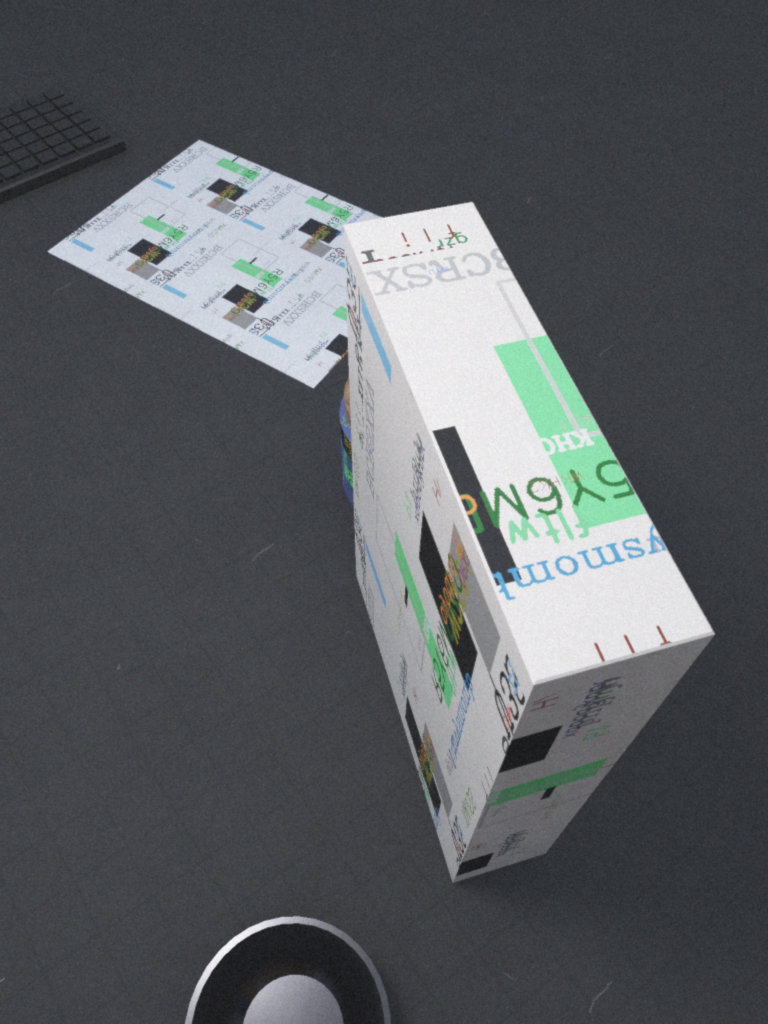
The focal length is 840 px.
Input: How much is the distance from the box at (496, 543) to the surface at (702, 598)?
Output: It comes to 14.4 in.
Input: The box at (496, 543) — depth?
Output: Approximately 9.9 in.
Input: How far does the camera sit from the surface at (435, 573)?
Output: Approximately 12.5 in.
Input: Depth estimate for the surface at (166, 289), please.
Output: Roughly 28.7 in.
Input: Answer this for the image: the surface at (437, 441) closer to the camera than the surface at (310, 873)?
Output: yes
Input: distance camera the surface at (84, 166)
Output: Close to 32.4 in.
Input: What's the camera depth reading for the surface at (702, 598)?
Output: Maybe 22.2 in.
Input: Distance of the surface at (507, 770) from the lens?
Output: Somewhere near 11.6 in.
